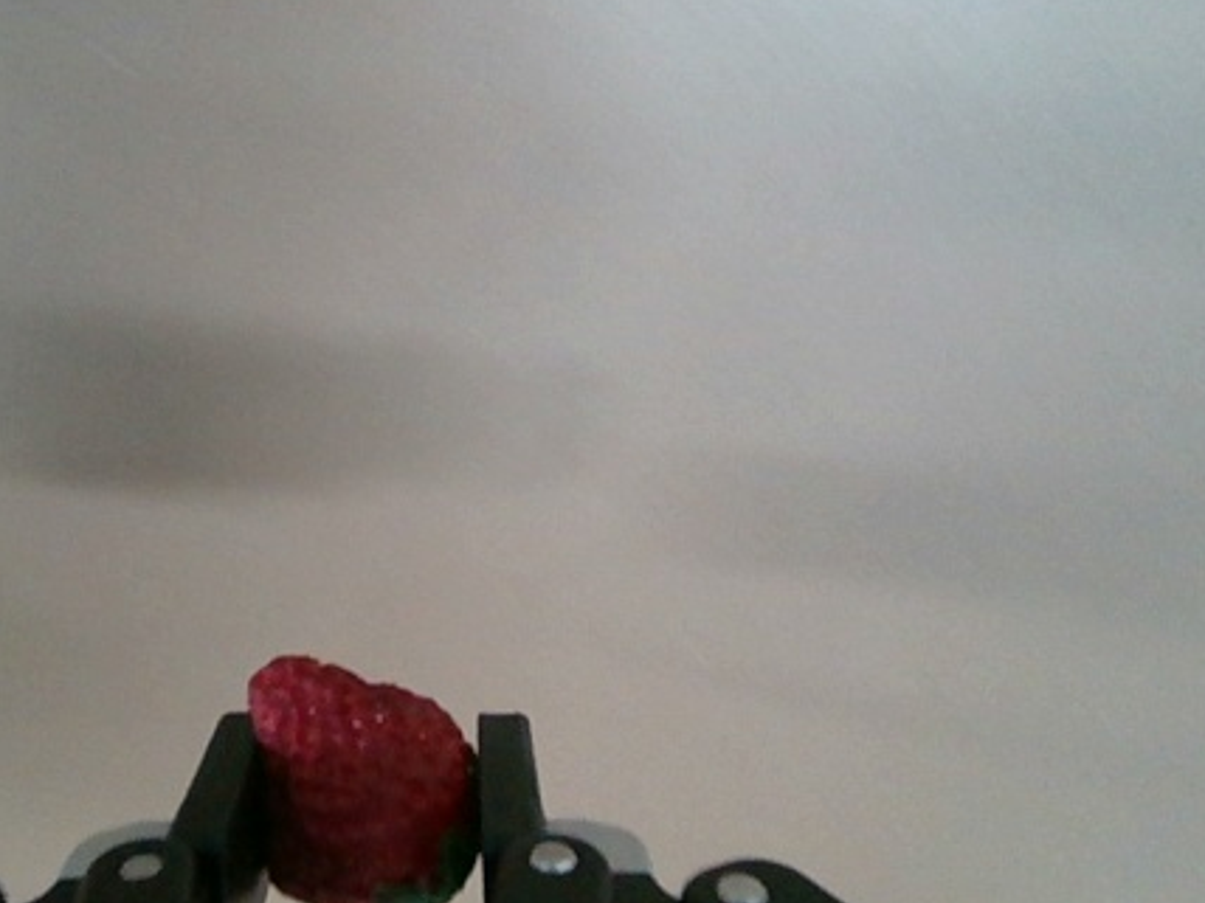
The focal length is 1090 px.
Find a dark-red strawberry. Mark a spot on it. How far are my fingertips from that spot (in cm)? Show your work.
Where the fingertips would meet: at (374, 772), depth ≈ 16.4 cm
Dark-red strawberry: at (364, 789), depth ≈ 13.8 cm
Ahead = object depth − fingertip depth = 13.8 − 16.4 = -2.6 cm
Right of the fingertips ≈ 0.0 cm
Down from the fingertips ≈ -0.7 cm
Straight-line distance = √(ahead² + right² + down²) = √((-2.6)² + 0.0² + (-0.7)²) = 2.7 cm
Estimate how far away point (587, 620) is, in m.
0.293
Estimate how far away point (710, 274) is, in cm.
25.5
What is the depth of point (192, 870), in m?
0.117
